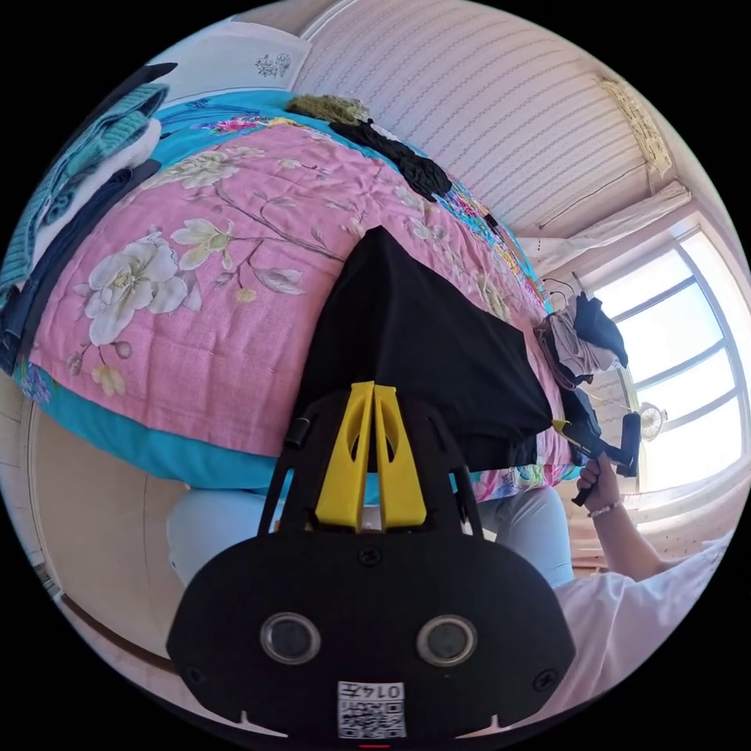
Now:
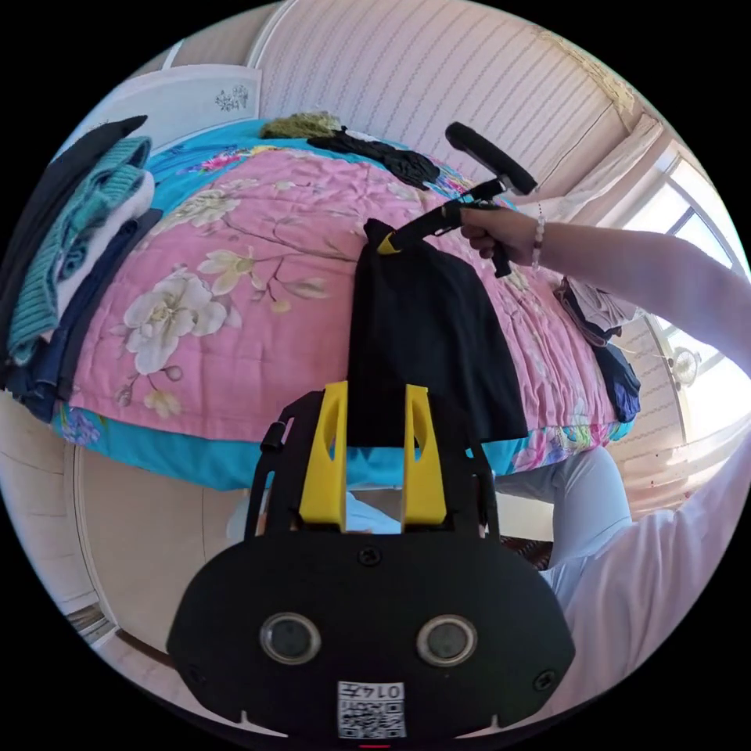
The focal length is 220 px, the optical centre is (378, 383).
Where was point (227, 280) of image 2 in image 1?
[197, 255]
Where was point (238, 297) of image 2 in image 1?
[203, 276]
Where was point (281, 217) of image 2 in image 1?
[274, 195]
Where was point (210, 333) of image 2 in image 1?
[165, 312]
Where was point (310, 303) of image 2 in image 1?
[279, 297]
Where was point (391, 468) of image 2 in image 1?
hidden
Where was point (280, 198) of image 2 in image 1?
[280, 175]
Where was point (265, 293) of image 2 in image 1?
[233, 277]
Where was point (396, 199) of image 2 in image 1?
[399, 204]
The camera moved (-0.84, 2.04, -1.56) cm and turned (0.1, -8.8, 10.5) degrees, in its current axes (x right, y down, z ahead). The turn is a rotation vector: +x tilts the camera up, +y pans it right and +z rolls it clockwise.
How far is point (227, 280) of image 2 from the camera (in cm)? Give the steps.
Match in image 1: (197, 255)
Lens distortion: too large to triangulate
Estimated depth ≈ 20.5 cm
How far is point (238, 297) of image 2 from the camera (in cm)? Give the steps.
Match in image 1: (203, 276)
Lens distortion: too large to triangulate
Estimated depth ≈ 20.6 cm
